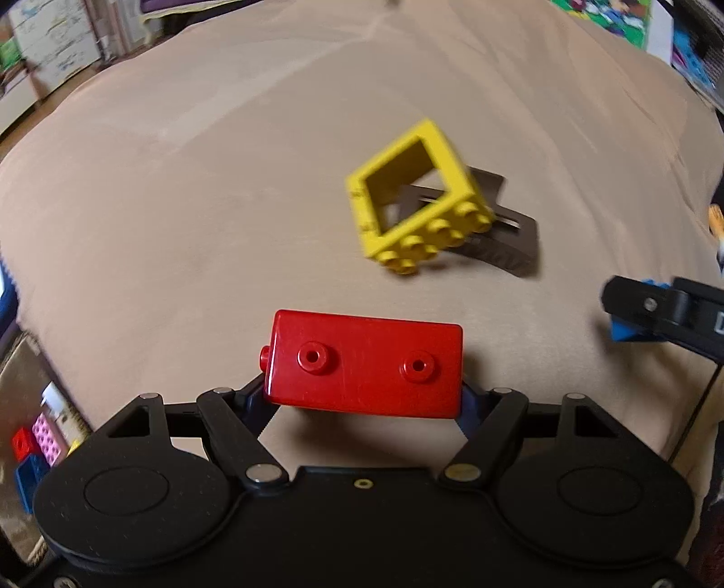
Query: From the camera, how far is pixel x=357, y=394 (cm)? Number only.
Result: 11.0
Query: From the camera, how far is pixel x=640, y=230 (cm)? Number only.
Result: 23.3
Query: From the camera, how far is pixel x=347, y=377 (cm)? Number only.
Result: 11.1
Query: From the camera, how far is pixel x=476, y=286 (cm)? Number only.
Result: 19.2
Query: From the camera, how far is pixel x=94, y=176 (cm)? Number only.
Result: 25.0
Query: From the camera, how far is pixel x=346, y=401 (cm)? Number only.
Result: 10.9
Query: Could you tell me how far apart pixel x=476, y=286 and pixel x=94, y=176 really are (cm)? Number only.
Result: 37.0
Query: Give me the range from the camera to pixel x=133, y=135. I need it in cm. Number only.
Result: 27.7
